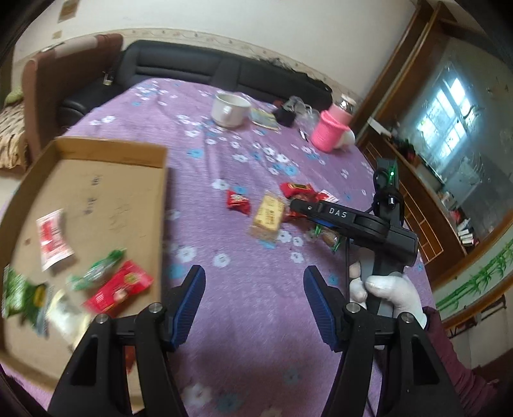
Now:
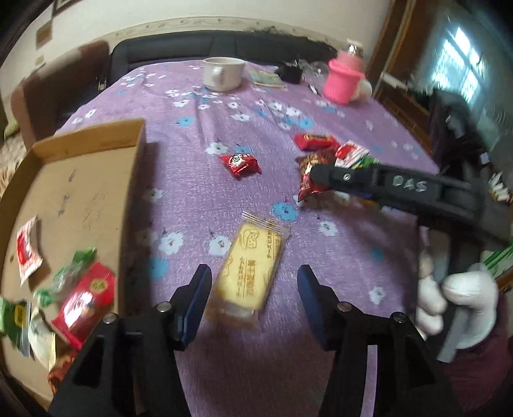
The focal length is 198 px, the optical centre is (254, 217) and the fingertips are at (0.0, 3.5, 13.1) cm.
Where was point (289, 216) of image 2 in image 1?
[270, 246]
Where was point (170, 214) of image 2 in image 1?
[185, 232]
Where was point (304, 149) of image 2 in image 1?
[287, 196]
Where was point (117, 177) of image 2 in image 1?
[140, 193]
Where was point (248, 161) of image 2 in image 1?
[244, 201]
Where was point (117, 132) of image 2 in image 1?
[142, 152]
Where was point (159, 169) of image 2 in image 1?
[174, 193]
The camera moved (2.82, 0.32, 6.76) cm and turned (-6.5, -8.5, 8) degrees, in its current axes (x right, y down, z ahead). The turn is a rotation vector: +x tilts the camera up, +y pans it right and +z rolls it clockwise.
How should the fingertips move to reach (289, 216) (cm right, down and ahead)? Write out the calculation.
In image 1: (270, 246)
Lens distortion: small
Without the rotation = (270, 246) rotated by (6.5, 8.5, -8) degrees = (302, 219)
Shift in x = 302 − 289 = 13 px
Pixels from centre = 302 − 254 = 48 px
Depth = (focal length × move right − pixels from centre × move ahead) ÷ shift = (198 × 2.82 − 48 × 6.76) ÷ 13 = (558.36 − 324.48) ÷ 13 = 233.88 ÷ 13 = 18.0 cm
Right of the camera = (x − centre x) × depth ÷ focal length = (289 − 254) × 18.0 ÷ 198 = 3.2 cm
Down from the camera = (y − centre y) × depth ÷ focal length = (216 − 217) × 18.0 ÷ 198 = -0.1 cm
Offset = (right, down, depth) − fingertips = (3.2, -0.1, 18.0) − (0.0, 3.5, 13.1) = (3.2, -3.6, 4.9) cm
Between the fingers? no
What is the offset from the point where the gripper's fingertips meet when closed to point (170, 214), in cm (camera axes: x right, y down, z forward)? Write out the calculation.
In image 1: (185, 232)
Lens distortion: small
Without the rotation = (185, 232) rotated by (6.5, 8.5, -8) degrees = (218, 216)
Shift in x = 218 − 170 = 48 px
Pixels from centre = 218 − 254 = -36 px
Depth = (focal length × move right − pixels from centre × move ahead) ÷ shift = (198 × 2.82 − (-36) × 6.76) ÷ 48 = (558.36 − (-243.36)) ÷ 48 = 801.72 ÷ 48 = 16.7 cm
Right of the camera ≈ -7.5 cm
Down from the camera ≈ -0.2 cm
Offset = (right, down, depth) − fingertips = (-7.5, -0.2, 16.7) − (0.0, 3.5, 13.1) = (-7.5, -3.7, 3.6) cm
Between the fingers? no
